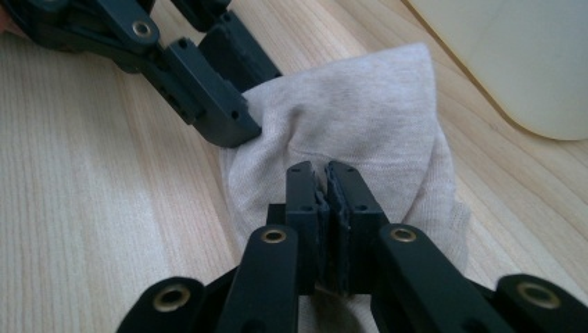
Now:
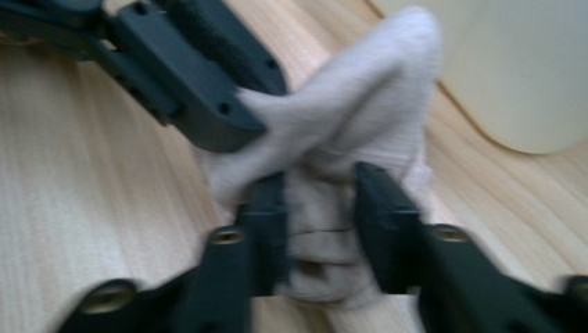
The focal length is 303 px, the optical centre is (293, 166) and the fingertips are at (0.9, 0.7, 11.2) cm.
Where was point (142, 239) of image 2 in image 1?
[172, 202]
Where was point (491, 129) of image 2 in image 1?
[518, 115]
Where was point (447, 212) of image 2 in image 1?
[469, 194]
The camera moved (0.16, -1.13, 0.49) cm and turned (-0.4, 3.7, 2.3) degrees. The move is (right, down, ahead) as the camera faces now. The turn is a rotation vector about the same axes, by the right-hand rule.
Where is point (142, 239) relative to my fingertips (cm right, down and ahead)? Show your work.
Match in image 1: (172, 202)
Lens distortion: small
Without the rotation = (172, 202) rotated by (0.4, -3.7, -2.3) degrees = (150, 206)
Shift in y = 206 - 239 = -33 px
Pixels from centre = 206 - 166 = 40 px
Depth = (focal length * move down - pixels from centre * move ahead) / shift = (303 * (-1.13) - 40 * 0.49) / (-33) = (-342.39 - 19.6) / (-33) = -361.99 / (-33) = 11.0 cm
Right of the camera = (x - centre x) * depth / focal length = (142 - 293) * 11.0 / 303 = -5.5 cm
Down from the camera = (y - centre y) * depth / focal length = (239 - 166) * 11.0 / 303 = 2.7 cm
From the fingertips = (right, down, depth) - fingertips = (-5.5, 2.7, 11.0) - (0.9, 0.7, 11.2) = (-6.4, 2.0, -0.2) cm
Is that point where the fingertips would close? no
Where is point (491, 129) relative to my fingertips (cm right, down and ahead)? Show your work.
Match in image 1: (518, 115)
Lens distortion: small
Without the rotation = (518, 115) rotated by (0.4, -3.7, -2.3) degrees = (487, 107)
Shift in y = 107 - 129 = -22 px
Pixels from centre = 107 - 166 = -59 px
Depth = (focal length * move down - pixels from centre * move ahead) / shift = (303 * (-1.13) - (-59) * 0.49) / (-22) = (-342.39 - (-28.91)) / (-22) = -313.48 / (-22) = 14.2 cm
Right of the camera = (x - centre x) * depth / focal length = (491 - 293) * 14.2 / 303 = 9.3 cm
Down from the camera = (y - centre y) * depth / focal length = (129 - 166) * 14.2 / 303 = -1.7 cm
From the fingertips = (right, down, depth) - fingertips = (9.3, -1.7, 14.2) - (0.9, 0.7, 11.2) = (8.4, -2.4, 3.0) cm
Is that point where the fingertips would close? no
